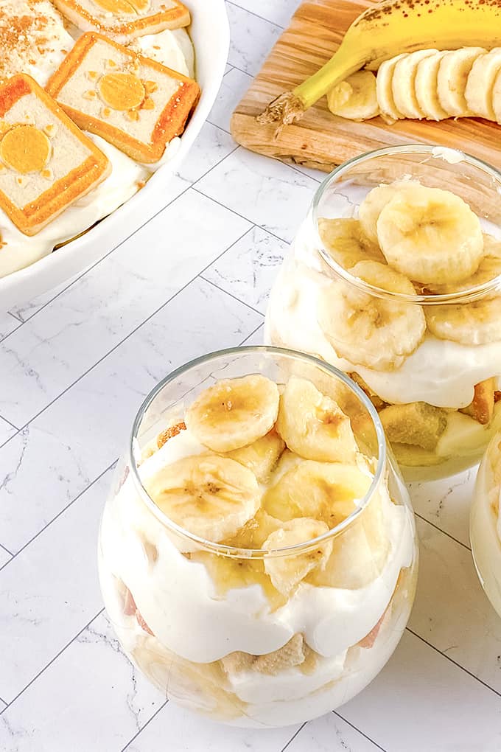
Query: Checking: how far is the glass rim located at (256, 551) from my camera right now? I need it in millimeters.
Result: Approx. 343 mm.
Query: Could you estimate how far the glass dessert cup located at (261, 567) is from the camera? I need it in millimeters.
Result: Approx. 350 mm.
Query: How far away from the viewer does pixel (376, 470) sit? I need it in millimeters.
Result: Approx. 372 mm.
